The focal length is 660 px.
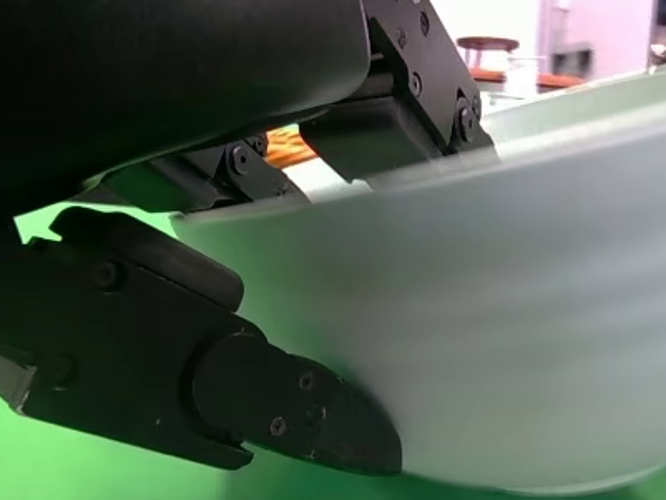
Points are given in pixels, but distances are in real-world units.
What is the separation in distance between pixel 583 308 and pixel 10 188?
0.084m

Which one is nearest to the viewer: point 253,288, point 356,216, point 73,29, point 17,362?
point 73,29

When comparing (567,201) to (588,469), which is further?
(588,469)

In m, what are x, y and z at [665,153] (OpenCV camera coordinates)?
(0.052, -0.015, 0.098)

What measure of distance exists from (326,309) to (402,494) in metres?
0.079

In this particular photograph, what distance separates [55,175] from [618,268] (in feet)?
0.268

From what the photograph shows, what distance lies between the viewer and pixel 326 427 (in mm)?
128

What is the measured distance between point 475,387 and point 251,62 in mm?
70

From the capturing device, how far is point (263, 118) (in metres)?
0.090

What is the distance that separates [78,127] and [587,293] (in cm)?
7.8

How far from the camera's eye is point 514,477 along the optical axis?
0.132 meters

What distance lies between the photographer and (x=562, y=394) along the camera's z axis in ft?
0.375

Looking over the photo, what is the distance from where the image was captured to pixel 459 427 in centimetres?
12.6

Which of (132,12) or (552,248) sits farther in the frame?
(552,248)

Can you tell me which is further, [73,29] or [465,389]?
[465,389]

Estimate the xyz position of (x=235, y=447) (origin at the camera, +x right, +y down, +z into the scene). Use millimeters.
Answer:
(-17, 35, 117)

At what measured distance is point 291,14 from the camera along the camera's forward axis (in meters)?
0.088

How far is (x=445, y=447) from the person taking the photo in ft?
0.427

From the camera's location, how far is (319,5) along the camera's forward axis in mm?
92

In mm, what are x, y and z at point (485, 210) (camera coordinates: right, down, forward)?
(26, -7, 107)

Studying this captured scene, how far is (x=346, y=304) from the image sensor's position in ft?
0.423

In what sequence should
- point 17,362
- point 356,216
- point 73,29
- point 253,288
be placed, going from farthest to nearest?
point 253,288, point 356,216, point 17,362, point 73,29

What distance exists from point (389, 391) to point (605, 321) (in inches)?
1.90
